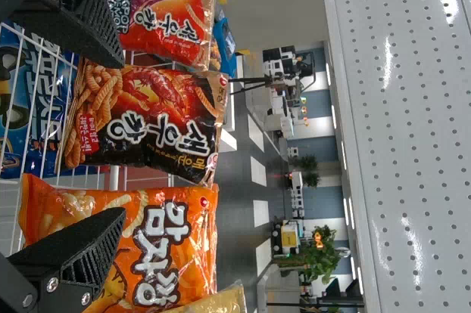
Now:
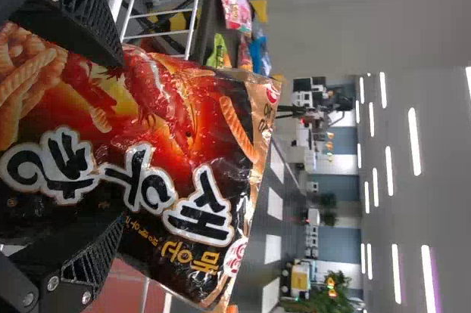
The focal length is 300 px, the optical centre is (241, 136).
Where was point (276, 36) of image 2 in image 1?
[237, 15]
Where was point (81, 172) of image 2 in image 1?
[140, 128]
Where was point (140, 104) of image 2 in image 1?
[159, 96]
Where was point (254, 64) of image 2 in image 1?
[219, 46]
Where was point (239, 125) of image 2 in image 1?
[206, 100]
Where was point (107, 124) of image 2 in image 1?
[147, 107]
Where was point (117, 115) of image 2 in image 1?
[150, 102]
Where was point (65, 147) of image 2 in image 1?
[132, 118]
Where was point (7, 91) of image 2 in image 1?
[100, 98]
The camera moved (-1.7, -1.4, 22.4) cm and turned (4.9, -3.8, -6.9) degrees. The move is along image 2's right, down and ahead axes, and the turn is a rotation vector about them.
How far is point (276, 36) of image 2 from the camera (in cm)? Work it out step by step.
Match in image 1: (237, 15)
Lens distortion: small
Corrected for the turn = (237, 15) rotated by (-4.9, 3.8, 6.9) degrees = (269, 45)
Parallax in y = 45 - 36 = 9 px, too small to triangulate
Depth by eye ≈ 193.8 cm
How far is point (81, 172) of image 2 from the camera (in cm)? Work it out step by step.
Match in image 1: (140, 128)
Lens distortion: small
Corrected for the turn = (140, 128) rotated by (-4.9, 3.8, 6.9) degrees = (162, 143)
Parallax in x = 162 - 81 = 81 px
Pixels from centre = 162 - 241 = -79 px
Depth = (focal length · move right - pixels from centre · move ahead) / parallax = (300 · (-1.7) - (-79) · 22.4) / 81 = (-510 - (-1769.6)) / 81 = 1259.6 / 81 = 15.6 cm
